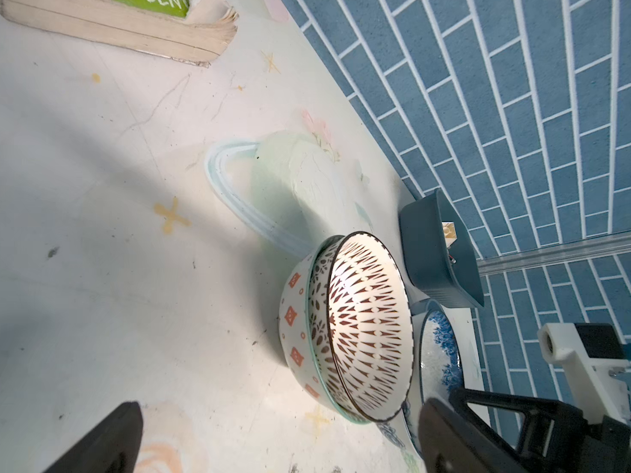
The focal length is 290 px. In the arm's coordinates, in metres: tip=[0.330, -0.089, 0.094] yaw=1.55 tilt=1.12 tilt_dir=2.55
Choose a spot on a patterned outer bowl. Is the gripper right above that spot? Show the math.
Patterned outer bowl: pixel (369, 311)
Spot straight below the gripper: (155, 392)
Error right in the image: about 0.153 m
Error up in the image: about 0.051 m
Image right, in the arm's axes = (cos(yaw), sin(yaw)) = (cos(1.55), sin(1.55)) = (0.021, 1.000)
Image up, in the arm's axes = (-sin(yaw), cos(yaw)) = (-1.000, 0.021)
Move = error right * image right + error up * image up = 0.153 * (0.021, 1.000) + 0.051 * (-1.000, 0.021) = (-0.048, 0.154) m
New position = tip + move = (0.330, -0.089) + (-0.048, 0.154) = (0.282, 0.065) m
Distance to move = sqrt((-0.048)^2 + 0.154^2) = 0.161 m
Lined up (within 0.02 m)? 0.161 >= 0.02, so no
